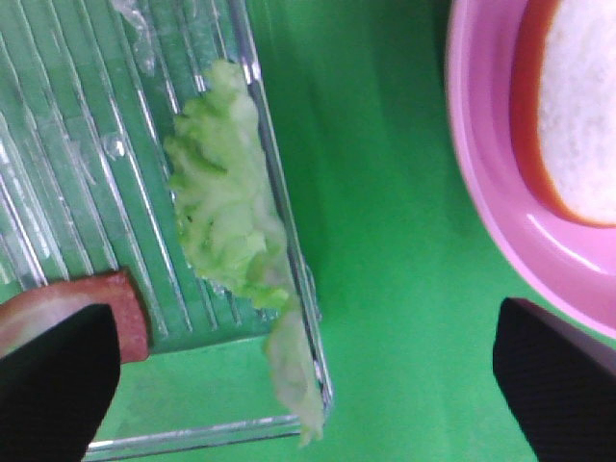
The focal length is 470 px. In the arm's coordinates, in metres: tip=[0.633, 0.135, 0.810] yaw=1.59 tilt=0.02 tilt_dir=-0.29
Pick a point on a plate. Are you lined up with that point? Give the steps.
Plate: at (565, 259)
Spot straight below the gripper: (304, 218)
Offset right in the image ≈ 0.096 m
Offset up in the image ≈ -0.007 m
Image right, in the arm's axes = (cos(yaw), sin(yaw)) = (cos(1.59), sin(1.59)) = (-0.019, 1.000)
Image up, in the arm's axes = (-sin(yaw), cos(yaw)) = (-1.000, -0.019)
Move = offset right × image right + offset up × image up = 0.096 × (-0.019, 1.000) + (-0.007) × (-1.000, -0.019) = (0.005, 0.096) m
New position = tip + move = (0.633, 0.135) + (0.005, 0.096) = (0.638, 0.231) m
Length of the move = √(0.005² + 0.096²) = 0.096 m
Lined up (within 0.02 m)? 0.096 ≥ 0.02, so no
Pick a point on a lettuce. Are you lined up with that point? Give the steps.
Lettuce: at (232, 235)
Spot straight below the gripper: (304, 218)
Offset right in the image ≈ -0.028 m
Offset up in the image ≈ -0.005 m
Image right, in the arm's axes = (cos(yaw), sin(yaw)) = (cos(1.59), sin(1.59)) = (-0.019, 1.000)
Image up, in the arm's axes = (-sin(yaw), cos(yaw)) = (-1.000, -0.019)
Move = offset right × image right + offset up × image up = -0.028 × (-0.019, 1.000) + (-0.005) × (-1.000, -0.019) = (0.006, -0.028) m
New position = tip + move = (0.633, 0.135) + (0.006, -0.028) = (0.639, 0.107) m
Length of the move = √(0.006² + (-0.028)²) = 0.029 m
Lined up (within 0.02 m)? 0.029 ≥ 0.02, so no
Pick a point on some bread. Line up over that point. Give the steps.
Bread: at (563, 76)
Spot straight below the gripper: (304, 218)
Offset right in the image ≈ 0.079 m
Offset up in the image ≈ 0.058 m
Image right, in the arm's axes = (cos(yaw), sin(yaw)) = (cos(1.59), sin(1.59)) = (-0.019, 1.000)
Image up, in the arm's axes = (-sin(yaw), cos(yaw)) = (-1.000, -0.019)
Move = offset right × image right + offset up × image up = 0.079 × (-0.019, 1.000) + 0.058 × (-1.000, -0.019) = (-0.060, 0.078) m
New position = tip + move = (0.633, 0.135) + (-0.060, 0.078) = (0.573, 0.213) m
Length of the move = √((-0.060)² + 0.078²) = 0.098 m
Lined up to begin with (within 0.02 m)? 0.098 ≥ 0.02, so no
